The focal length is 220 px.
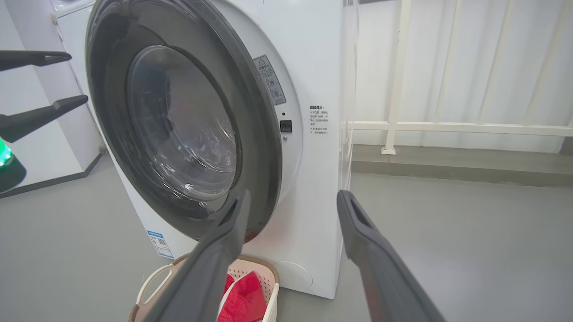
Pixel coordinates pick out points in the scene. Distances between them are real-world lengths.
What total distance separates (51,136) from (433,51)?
2.381m

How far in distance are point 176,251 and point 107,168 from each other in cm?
153.8

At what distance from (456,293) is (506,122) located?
1003mm

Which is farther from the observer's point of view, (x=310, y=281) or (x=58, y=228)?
(x=58, y=228)

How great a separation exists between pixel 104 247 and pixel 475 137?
6.064 ft

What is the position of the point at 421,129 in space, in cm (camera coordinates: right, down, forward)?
(72.5, -26.5, 114.4)

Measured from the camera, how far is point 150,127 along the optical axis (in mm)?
501

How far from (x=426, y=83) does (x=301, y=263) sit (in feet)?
3.678

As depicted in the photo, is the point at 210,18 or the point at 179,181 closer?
the point at 210,18

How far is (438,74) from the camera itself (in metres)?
1.051

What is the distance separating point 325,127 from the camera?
357mm

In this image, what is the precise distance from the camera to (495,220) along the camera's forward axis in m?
0.793

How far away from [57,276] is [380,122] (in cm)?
155.2

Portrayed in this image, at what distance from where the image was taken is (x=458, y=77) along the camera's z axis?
1.031m

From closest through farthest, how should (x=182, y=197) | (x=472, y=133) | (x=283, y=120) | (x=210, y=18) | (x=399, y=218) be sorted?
(x=210, y=18) < (x=283, y=120) < (x=182, y=197) < (x=399, y=218) < (x=472, y=133)

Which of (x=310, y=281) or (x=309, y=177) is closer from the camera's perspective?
(x=309, y=177)

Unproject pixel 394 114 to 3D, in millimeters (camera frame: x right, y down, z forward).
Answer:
(575, -343, 1138)

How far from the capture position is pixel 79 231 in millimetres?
980

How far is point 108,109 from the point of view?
1.489 feet

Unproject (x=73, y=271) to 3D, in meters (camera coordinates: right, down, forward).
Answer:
(-0.754, 0.331, 0.756)

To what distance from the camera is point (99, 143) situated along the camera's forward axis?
5.884 feet

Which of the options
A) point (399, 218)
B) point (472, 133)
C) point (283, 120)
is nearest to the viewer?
point (283, 120)

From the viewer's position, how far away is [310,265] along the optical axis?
0.520 metres
